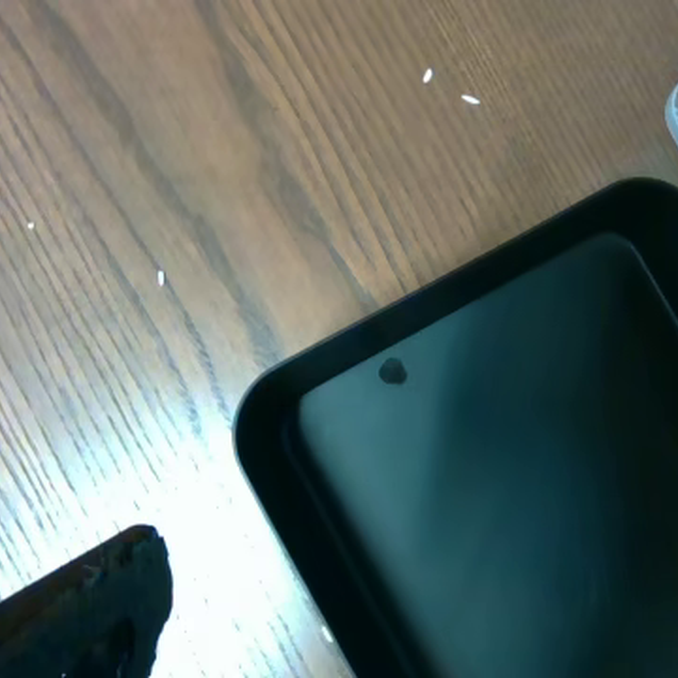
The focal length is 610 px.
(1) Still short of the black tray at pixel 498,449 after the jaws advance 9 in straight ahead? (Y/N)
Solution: N
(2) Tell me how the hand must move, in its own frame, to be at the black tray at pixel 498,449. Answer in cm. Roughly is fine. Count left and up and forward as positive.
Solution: [-3, -8, 14]
